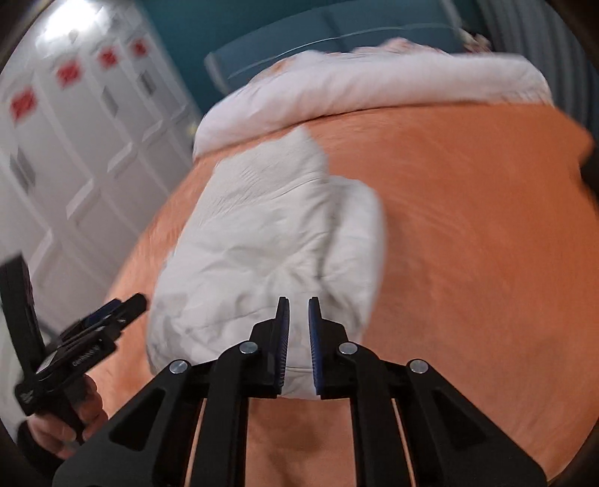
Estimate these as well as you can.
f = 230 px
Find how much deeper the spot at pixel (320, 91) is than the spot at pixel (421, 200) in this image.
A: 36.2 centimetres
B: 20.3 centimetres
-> A
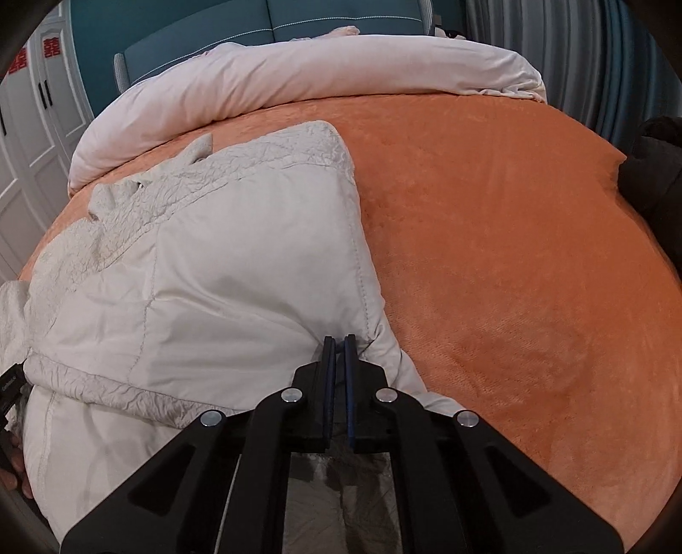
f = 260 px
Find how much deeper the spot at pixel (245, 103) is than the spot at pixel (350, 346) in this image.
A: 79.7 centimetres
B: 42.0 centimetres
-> B
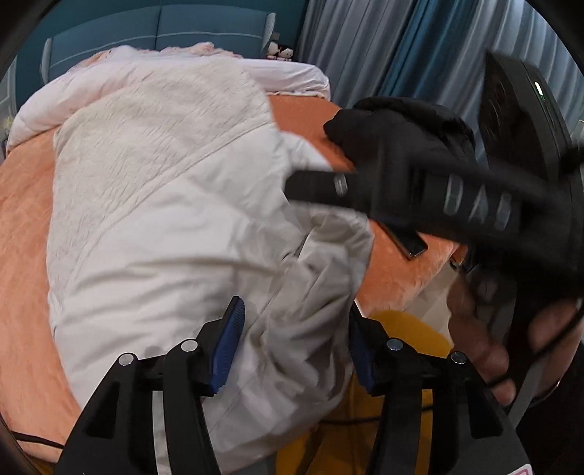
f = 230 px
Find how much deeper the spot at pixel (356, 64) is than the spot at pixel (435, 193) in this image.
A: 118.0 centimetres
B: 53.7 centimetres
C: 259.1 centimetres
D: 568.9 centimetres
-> A
